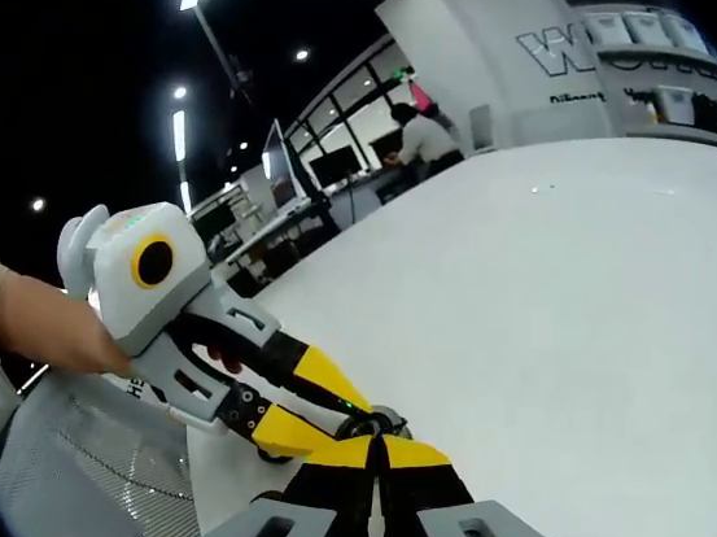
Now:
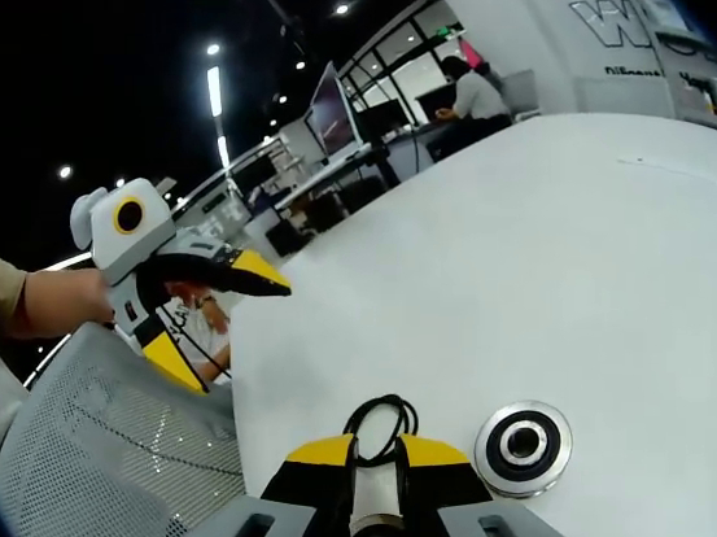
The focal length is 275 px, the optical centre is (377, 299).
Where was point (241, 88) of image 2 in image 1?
[204, 133]
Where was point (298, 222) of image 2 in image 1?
[257, 270]
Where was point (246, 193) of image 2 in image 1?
[207, 241]
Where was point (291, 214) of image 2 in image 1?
[250, 262]
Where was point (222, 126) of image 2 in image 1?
[185, 171]
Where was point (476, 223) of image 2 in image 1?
[387, 269]
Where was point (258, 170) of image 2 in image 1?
[218, 217]
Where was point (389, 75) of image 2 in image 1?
[345, 121]
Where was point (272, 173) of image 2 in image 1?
[232, 220]
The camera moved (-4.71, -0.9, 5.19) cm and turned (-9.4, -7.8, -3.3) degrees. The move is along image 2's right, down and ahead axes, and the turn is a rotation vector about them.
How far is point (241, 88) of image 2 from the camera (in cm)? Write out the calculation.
Match in image 1: (204, 133)
Lens distortion: too large to triangulate
Estimated depth ≈ 246.0 cm
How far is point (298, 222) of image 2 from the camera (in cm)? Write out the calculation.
Match in image 1: (257, 270)
Lens distortion: too large to triangulate
Estimated depth ≈ 347.7 cm
